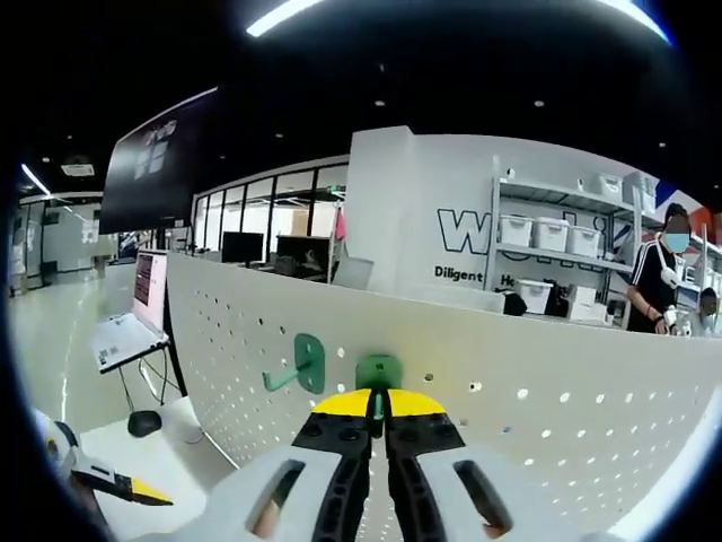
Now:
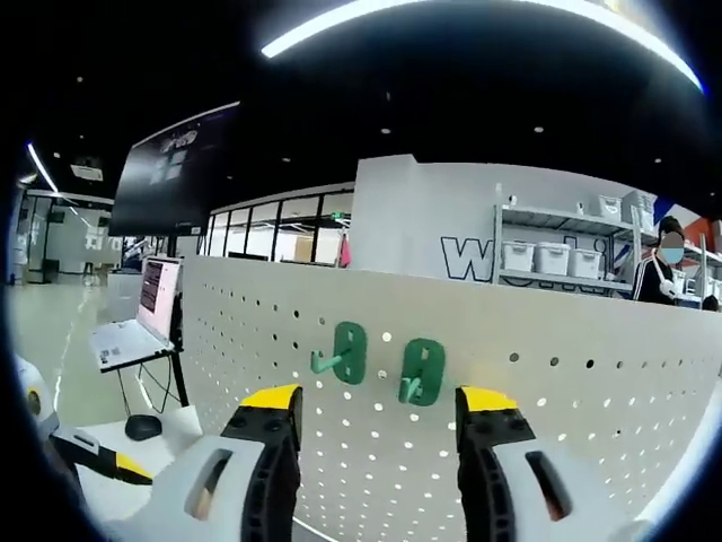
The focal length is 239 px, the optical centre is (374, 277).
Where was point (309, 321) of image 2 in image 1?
[272, 329]
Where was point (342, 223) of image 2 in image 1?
[338, 195]
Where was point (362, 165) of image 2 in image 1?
[356, 138]
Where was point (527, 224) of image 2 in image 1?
[525, 198]
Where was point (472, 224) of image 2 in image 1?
[469, 196]
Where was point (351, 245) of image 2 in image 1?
[346, 220]
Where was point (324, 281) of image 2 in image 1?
[281, 291]
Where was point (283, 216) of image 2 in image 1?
[278, 191]
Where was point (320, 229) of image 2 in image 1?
[316, 203]
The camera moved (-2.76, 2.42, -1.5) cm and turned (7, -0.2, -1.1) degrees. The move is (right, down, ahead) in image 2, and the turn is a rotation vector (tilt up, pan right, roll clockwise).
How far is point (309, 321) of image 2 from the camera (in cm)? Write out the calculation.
Match in image 1: (272, 329)
Lens distortion: too large to triangulate
Estimated depth: about 17.2 cm
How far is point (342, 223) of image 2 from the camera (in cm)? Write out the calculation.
Match in image 1: (338, 195)
Lens distortion: small
Corrected for the turn = (338, 195) rotated by (-7, 0.2, 1.1) degrees = (341, 226)
Parallax in y = 226 - 223 = 3 px, too small to triangulate
Estimated depth: about 356.6 cm
